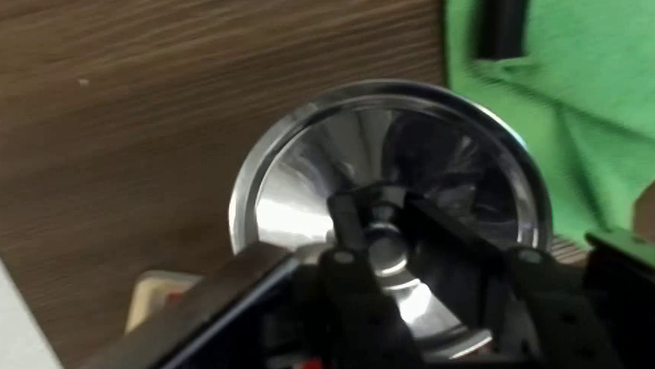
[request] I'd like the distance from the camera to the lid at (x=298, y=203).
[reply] 188 millimeters
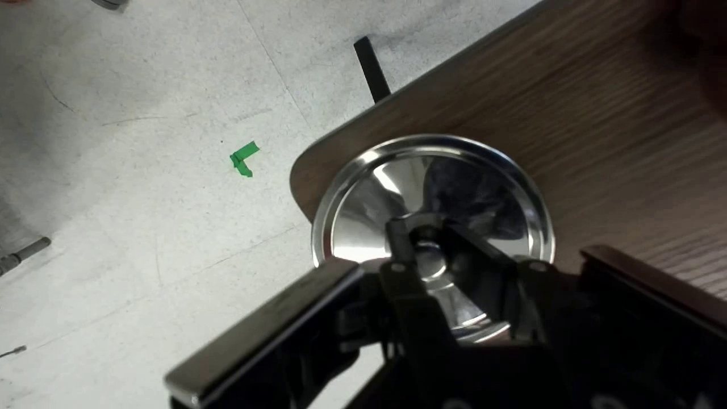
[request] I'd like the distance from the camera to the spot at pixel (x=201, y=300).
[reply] 1152 millimeters
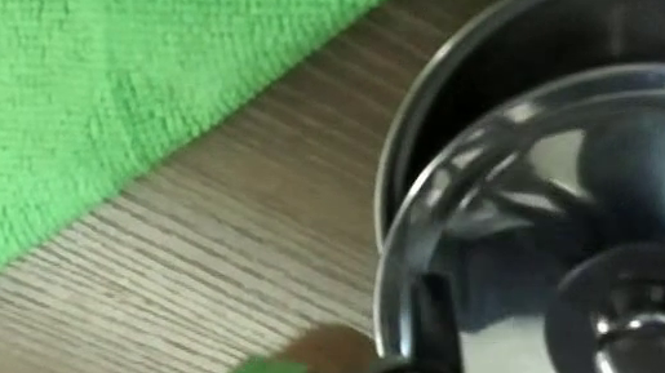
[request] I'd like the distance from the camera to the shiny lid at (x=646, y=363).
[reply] 158 millimeters
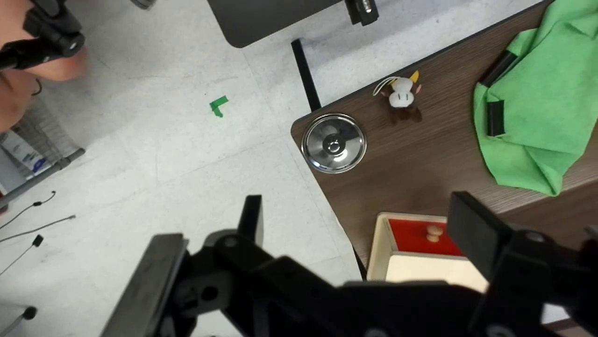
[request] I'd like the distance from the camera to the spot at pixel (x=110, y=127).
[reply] 1363 millimeters
